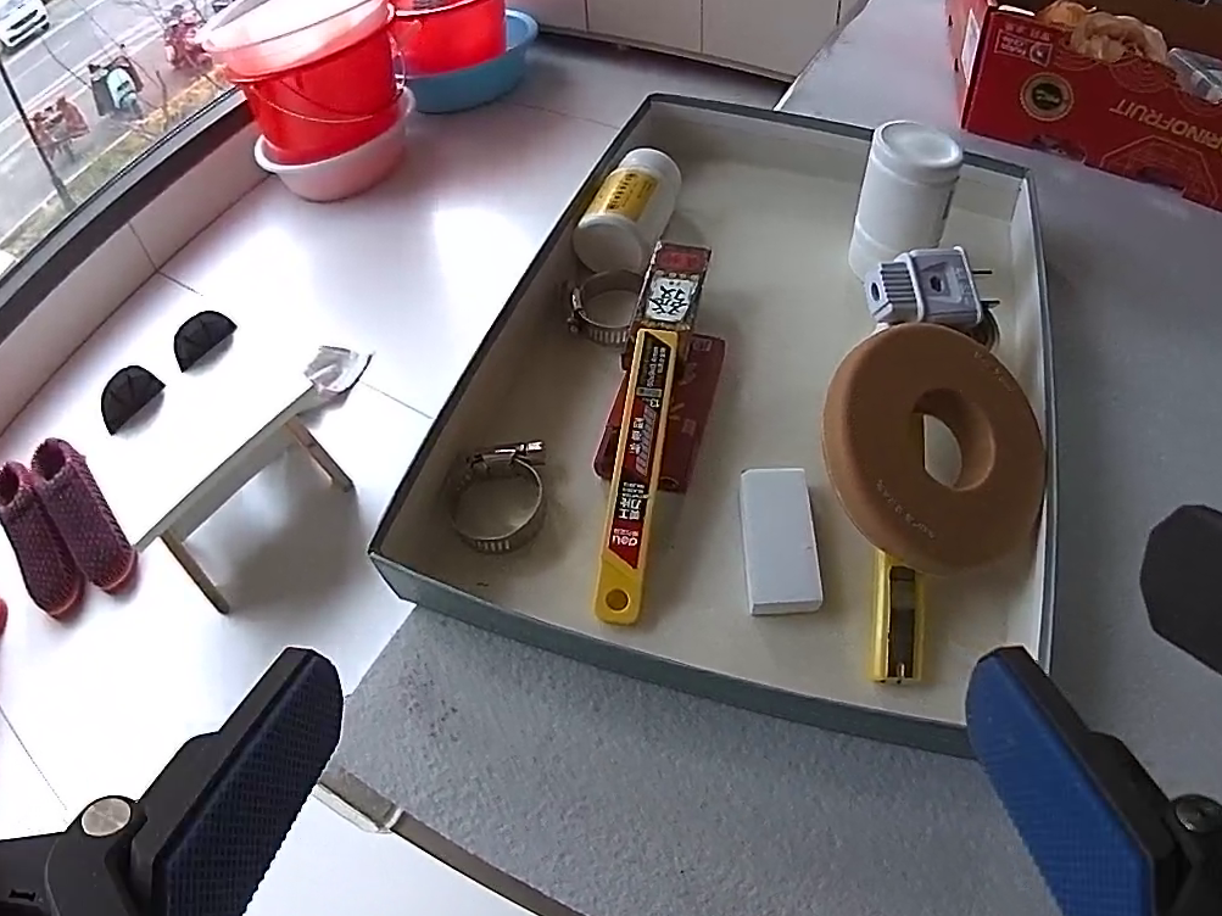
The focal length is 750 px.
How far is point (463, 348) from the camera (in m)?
1.042
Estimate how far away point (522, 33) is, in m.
1.429
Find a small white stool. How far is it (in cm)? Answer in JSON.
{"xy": [234, 476], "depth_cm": 76.4}
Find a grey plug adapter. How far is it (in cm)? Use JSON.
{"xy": [928, 288], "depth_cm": 25.8}
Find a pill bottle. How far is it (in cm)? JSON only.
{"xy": [626, 208], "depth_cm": 30.5}
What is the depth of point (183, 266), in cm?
120.1
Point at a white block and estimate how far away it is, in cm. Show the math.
Location: (779, 543)
Endpoints: (742, 544), (816, 537)
Apparent size = √((816 − 742)² + (544 − 537)²) = 74 px
True size ≈ 2.5 cm
Depth = focal length × true size ÷ apparent size = 750 × 2.5 ÷ 74 = 25.3 cm
